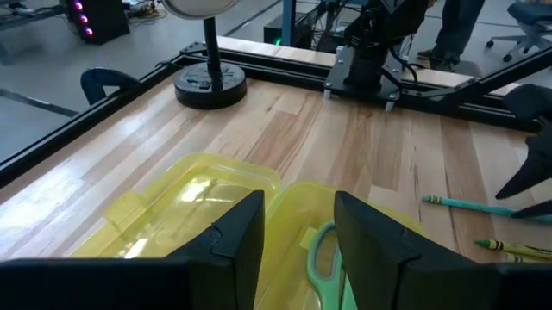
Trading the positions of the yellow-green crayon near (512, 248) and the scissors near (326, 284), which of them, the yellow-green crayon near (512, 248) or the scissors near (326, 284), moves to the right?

The scissors.

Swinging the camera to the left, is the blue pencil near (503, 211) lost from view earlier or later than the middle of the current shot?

Earlier.

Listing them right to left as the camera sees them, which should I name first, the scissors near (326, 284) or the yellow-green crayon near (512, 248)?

The yellow-green crayon.

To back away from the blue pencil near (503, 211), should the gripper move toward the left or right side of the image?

Left.

